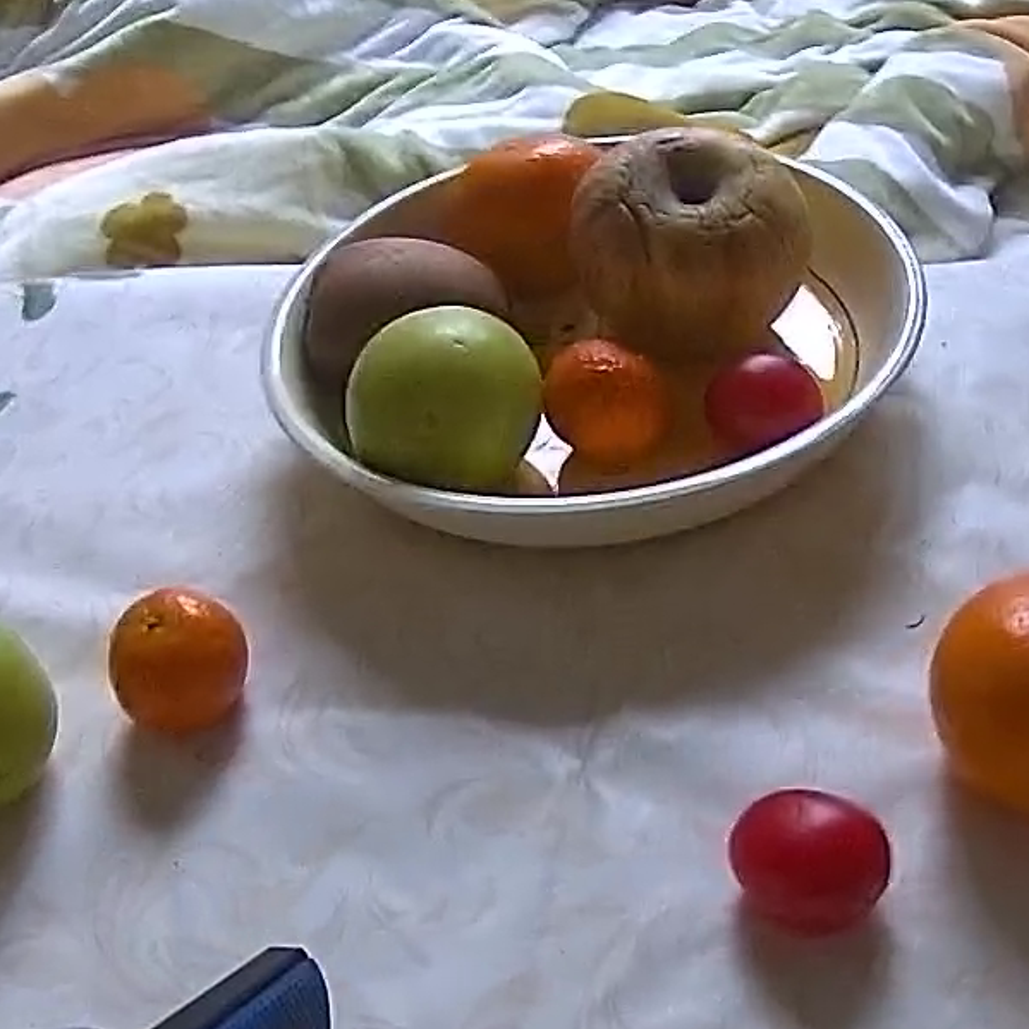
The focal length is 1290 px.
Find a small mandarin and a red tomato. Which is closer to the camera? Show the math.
Small mandarin: pixel (179, 658), depth ≈ 29.5 cm
Red tomato: pixel (809, 861), depth ≈ 25.6 cm
Depths: 25.6 < 29.5
Answer: red tomato
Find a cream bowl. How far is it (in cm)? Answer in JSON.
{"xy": [901, 294], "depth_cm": 36.1}
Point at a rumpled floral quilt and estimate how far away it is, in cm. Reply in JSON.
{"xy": [514, 2], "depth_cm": 100.6}
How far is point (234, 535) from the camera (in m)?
0.357
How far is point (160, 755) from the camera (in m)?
0.306
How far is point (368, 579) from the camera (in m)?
0.341
